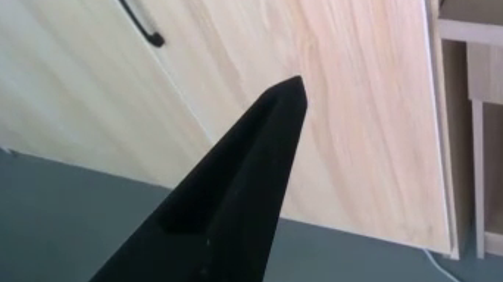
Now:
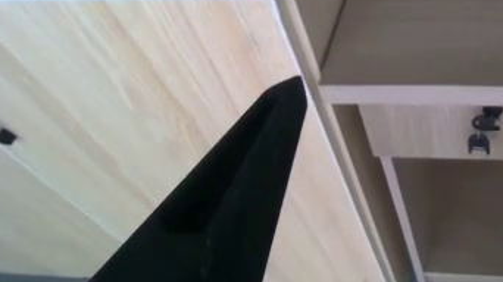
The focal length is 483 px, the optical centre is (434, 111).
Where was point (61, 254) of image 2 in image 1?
[165, 164]
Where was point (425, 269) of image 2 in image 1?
[486, 228]
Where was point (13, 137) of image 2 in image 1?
[162, 41]
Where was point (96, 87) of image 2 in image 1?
[242, 1]
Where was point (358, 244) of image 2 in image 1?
[432, 188]
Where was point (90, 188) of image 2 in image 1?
[209, 100]
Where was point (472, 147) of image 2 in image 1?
out of view
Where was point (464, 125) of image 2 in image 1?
out of view
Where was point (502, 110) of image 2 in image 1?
out of view
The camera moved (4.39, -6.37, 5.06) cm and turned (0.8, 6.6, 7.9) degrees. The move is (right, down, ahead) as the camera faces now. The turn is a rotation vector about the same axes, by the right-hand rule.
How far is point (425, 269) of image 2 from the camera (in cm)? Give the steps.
Match in image 1: (486, 228)
Lens distortion: small
Corrected for the turn = (486, 228) rotated by (-0.8, -6.6, -7.9) degrees = (446, 230)
Shift in y = 230 − 269 = -39 px
Pixels from centre = 230 − 111 = 119 px
Depth = (focal length × move down − pixels from centre × move ahead) ÷ shift = (483 × (-6.37) − 119 × 5.06) ÷ (-39) = (-3076.71 − 602.14) ÷ (-39) = -3678.85 ÷ (-39) = 94.3 cm
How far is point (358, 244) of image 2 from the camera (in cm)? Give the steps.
Match in image 1: (432, 188)
Lens distortion: small
Corrected for the turn = (432, 188) rotated by (-0.8, -6.6, -7.9) degrees = (387, 199)
Shift in y = 199 − 244 = -45 px
Pixels from centre = 199 − 111 = 88 px
Depth = (focal length × move down − pixels from centre × move ahead) ÷ shift = (483 × (-6.37) − 88 × 5.06) ÷ (-45) = (-3076.71 − 445.28) ÷ (-45) = -3521.99 ÷ (-45) = 78.3 cm
